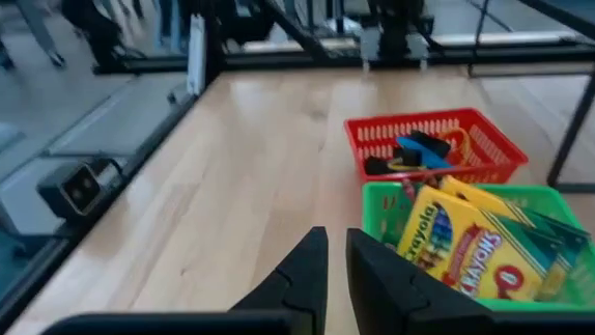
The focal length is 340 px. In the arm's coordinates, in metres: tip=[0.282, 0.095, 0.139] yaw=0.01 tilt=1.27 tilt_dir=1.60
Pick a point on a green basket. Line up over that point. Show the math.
Green basket: at (585, 285)
Where the gripper would land: below the picture
Error right in the picture ~ 0.158 m
Error up in the picture ~ 0.055 m
Picture right, in the arm's axes = (cos(yaw), sin(yaw)) = (cos(0.01), sin(0.01)) = (1.000, 0.010)
Picture up, in the arm's axes = (-sin(yaw), cos(yaw)) = (-0.010, 1.000)
Move = error right * picture right + error up * picture up = 0.158 * (1.000, 0.010) + 0.055 * (-0.010, 1.000) = (0.157, 0.057) m
New position = tip + move = (0.282, 0.095) + (0.157, 0.057) = (0.439, 0.152) m
Length of the move = sqrt(0.157**2 + 0.057**2) = 0.167 m
Lined up already (within 0.02 m)? 0.167 >= 0.02, so no
